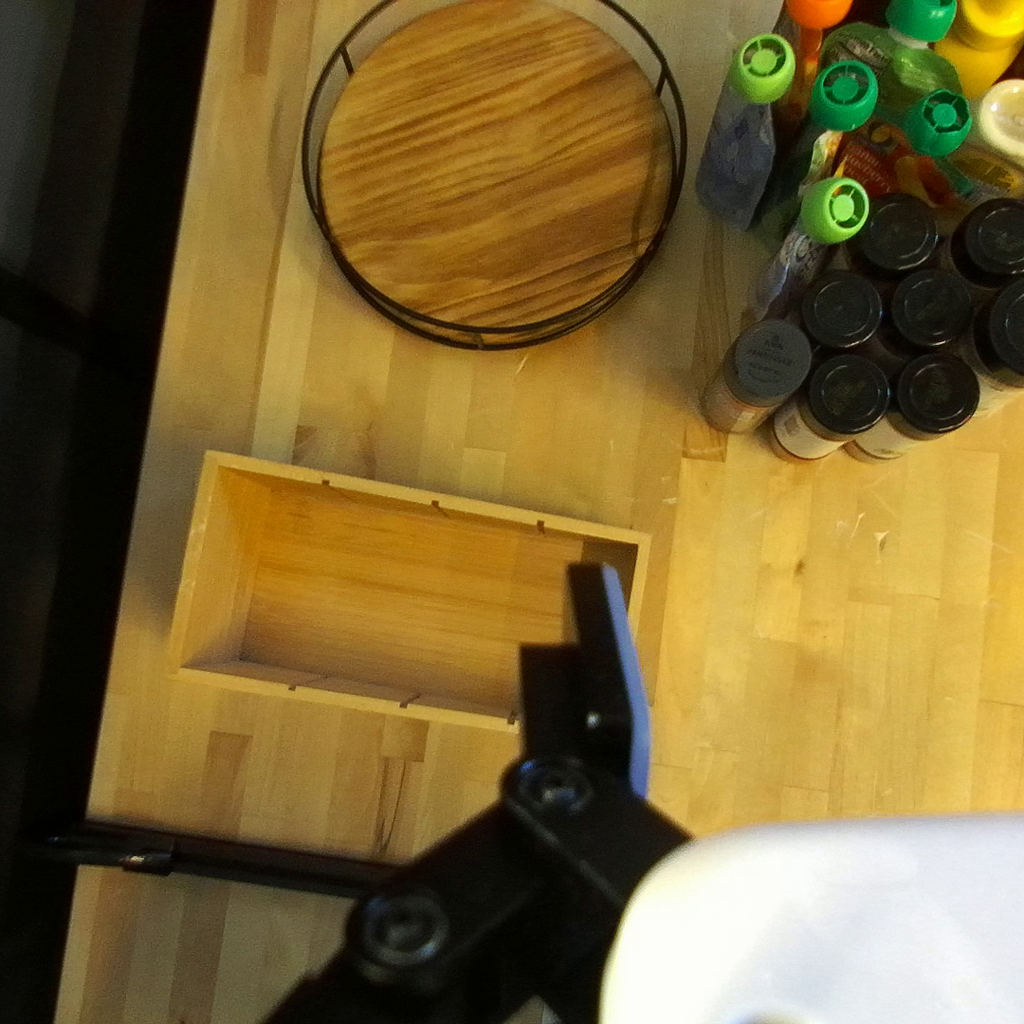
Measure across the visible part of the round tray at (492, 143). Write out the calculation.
Physical span: about 24.8 cm
Opposite edges: (303, 174), (684, 174)
Span in the image = 684 - 303 = 381 px
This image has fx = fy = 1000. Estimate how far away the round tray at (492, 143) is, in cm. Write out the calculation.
Distance from the camera = focal length * physical span / span in the image = 1000 * 24.8 / 381 = 65.1 cm
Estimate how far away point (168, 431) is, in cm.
66.8
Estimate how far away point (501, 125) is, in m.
0.643
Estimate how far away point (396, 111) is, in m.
0.648
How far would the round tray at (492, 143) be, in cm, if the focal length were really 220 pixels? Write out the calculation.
Distance from the camera = focal length * physical span / span in the image = 220 * 24.8 / 381 = 14.3 cm
